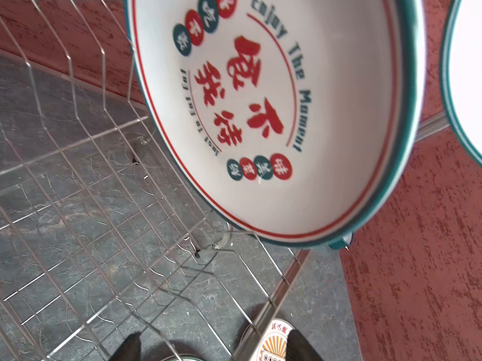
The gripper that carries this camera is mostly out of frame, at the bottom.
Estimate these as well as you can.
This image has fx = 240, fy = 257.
Say whether the dish rack at x=56, y=239 is less than 80 cm from the pincer tips.
=> yes
Say the move that gets the fingers lined up with the plate at x=282, y=83. Use a full sentence.
=> The lateral and vertical move bringing the gripper in line with the plate at x=282, y=83 is 4.0 cm to the right and 8.5 cm up.
What is the depth gap between the gripper fingertips and the plate at x=282, y=83, along the approach direction only? Use a full sentence.
=> Moving straight along its axis, the tool tip reaches the level of the plate at x=282, y=83 after 8.8 cm.
